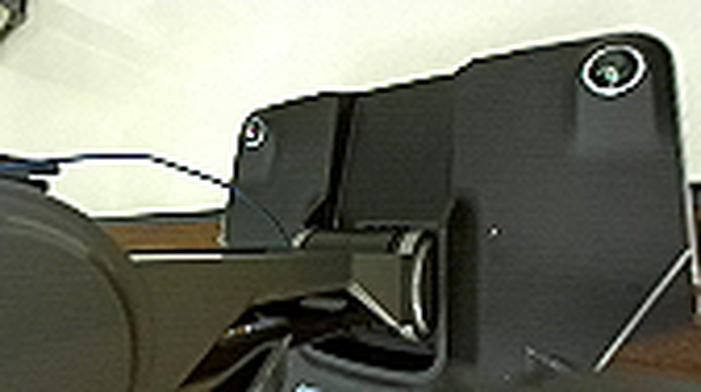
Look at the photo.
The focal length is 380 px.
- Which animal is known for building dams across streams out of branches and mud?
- Beavers are known for building dams out of branches and mud.
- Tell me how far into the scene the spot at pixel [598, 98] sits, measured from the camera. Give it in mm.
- 417 mm
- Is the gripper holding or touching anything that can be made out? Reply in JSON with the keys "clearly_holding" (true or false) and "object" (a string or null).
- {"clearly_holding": false, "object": null}
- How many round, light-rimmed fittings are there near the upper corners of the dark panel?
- Two of them
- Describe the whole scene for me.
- A dark panel with rounded corners and light-rimmed round fittings fills much of the view, with a dark arm-like part and a rounded dark shape in front of it on the left. A thin dark cable curves across the left side. Behind them is a pale, bright surface, with some brown showing lower down.
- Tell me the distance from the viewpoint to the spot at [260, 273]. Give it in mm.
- 243 mm
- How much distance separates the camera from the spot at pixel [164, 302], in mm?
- 183 mm
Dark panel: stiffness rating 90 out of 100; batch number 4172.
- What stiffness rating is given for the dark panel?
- 90 out of 100
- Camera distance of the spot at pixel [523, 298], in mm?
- 412 mm
